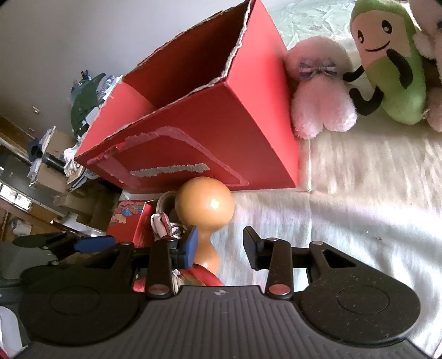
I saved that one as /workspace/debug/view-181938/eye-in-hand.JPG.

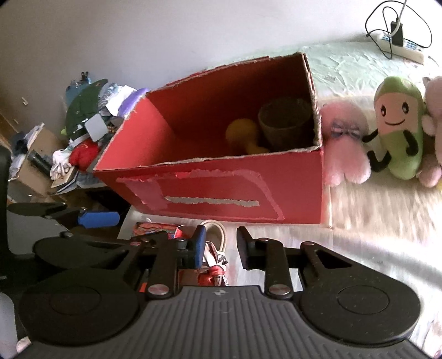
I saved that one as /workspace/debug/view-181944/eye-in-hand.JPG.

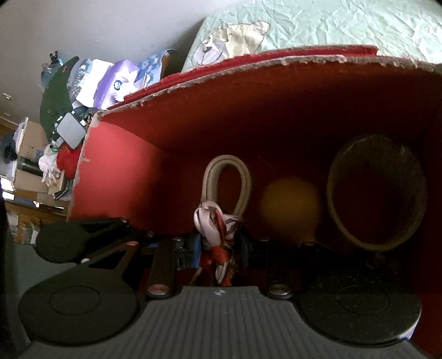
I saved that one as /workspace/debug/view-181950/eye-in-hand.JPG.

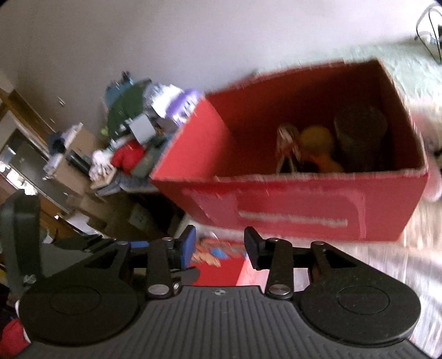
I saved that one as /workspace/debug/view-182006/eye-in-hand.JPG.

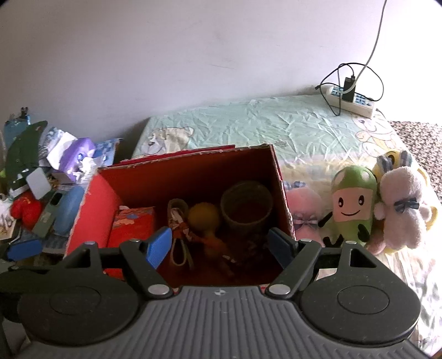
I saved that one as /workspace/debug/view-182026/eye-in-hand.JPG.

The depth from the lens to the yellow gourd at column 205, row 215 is 12.5 inches.
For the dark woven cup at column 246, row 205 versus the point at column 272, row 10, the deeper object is the point at column 272, row 10.
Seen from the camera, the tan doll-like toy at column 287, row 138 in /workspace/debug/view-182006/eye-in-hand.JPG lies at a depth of 11.3 inches.
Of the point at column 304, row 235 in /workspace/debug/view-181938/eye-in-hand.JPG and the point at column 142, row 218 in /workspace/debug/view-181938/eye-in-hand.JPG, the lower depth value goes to the point at column 304, row 235 in /workspace/debug/view-181938/eye-in-hand.JPG.
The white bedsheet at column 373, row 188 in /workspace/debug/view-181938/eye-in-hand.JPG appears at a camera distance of 5.8 inches.
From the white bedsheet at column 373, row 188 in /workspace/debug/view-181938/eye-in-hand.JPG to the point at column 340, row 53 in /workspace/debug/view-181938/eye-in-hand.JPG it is 5.6 inches.
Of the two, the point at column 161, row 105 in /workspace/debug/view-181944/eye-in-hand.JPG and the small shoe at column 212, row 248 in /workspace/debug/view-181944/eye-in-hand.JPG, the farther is the point at column 161, row 105 in /workspace/debug/view-181944/eye-in-hand.JPG.
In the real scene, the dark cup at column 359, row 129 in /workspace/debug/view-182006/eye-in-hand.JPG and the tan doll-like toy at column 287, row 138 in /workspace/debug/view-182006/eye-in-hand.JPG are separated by 4.6 inches, point to point.
